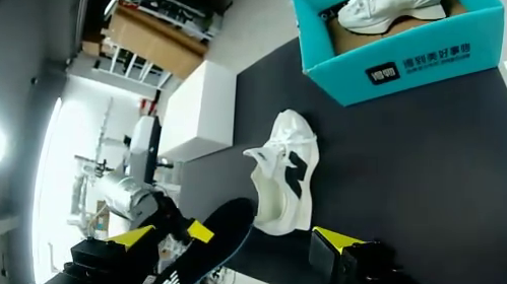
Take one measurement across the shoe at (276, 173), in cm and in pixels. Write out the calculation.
Actual size ≈ 13.9 cm
Opposite edges: (251, 177), (314, 168)
Apparent size = √((314 - 251)² + (177 - 168)²) = 64 px
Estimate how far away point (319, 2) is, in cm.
42.3
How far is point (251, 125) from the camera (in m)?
0.674
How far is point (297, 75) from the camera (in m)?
0.559
